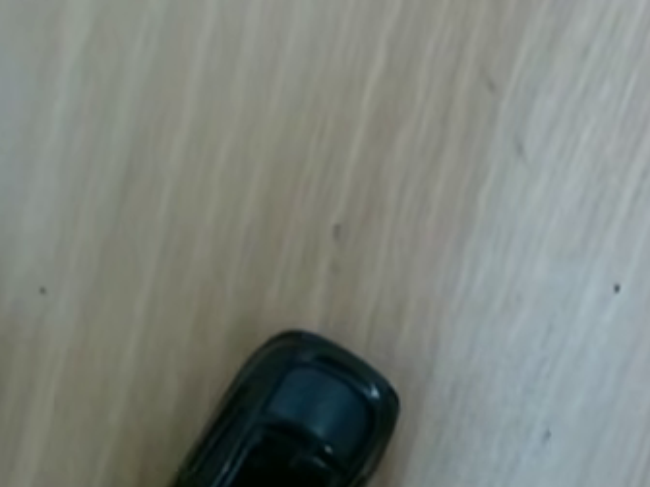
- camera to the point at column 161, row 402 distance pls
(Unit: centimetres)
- 13.4 centimetres
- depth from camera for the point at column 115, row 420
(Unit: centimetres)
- 13.4 centimetres
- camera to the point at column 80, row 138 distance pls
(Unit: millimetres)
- 134 millimetres
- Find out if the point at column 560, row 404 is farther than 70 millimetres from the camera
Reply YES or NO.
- YES
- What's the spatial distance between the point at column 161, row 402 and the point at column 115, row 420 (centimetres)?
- 0.9 centimetres
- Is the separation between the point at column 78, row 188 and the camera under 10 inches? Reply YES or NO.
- YES
